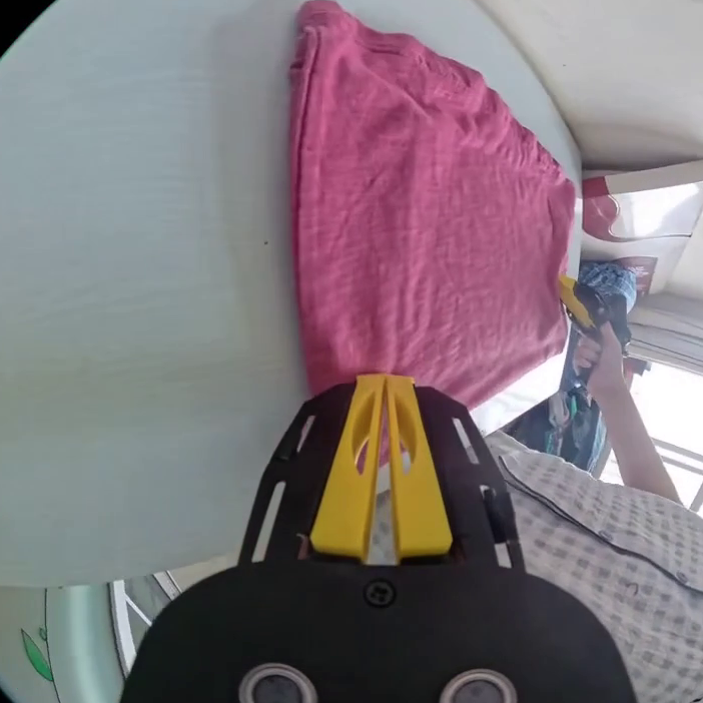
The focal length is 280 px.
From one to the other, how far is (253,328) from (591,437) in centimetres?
120.2

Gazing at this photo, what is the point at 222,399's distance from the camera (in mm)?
162

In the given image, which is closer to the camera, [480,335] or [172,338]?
[172,338]

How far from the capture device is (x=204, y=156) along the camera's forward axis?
12.4 centimetres

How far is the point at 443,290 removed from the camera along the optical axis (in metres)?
0.24

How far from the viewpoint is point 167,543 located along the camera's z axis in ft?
0.50

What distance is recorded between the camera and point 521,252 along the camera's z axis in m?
0.32

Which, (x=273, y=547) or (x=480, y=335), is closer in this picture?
(x=273, y=547)

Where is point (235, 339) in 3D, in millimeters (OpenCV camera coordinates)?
(-68, -7, 160)

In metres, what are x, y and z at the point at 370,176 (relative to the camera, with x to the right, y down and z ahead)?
(0.009, -0.114, 0.166)

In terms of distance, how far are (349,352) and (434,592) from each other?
15.3cm

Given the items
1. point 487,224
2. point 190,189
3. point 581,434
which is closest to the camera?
point 190,189

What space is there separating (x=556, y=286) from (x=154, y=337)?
527 millimetres

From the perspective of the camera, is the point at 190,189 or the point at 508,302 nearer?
the point at 190,189

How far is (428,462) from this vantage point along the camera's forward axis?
0.255 feet

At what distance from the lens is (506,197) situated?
0.27 meters

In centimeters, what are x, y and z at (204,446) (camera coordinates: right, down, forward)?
(-9.4, 5.7, 16.0)

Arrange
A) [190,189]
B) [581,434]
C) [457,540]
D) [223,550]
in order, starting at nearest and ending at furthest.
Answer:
[457,540]
[190,189]
[223,550]
[581,434]

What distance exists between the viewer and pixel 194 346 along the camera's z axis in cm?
14.8

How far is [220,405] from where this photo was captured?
0.16 meters

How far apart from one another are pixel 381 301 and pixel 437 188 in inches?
4.41

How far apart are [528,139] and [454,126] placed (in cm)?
19.0

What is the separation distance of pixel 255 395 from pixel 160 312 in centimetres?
7.5
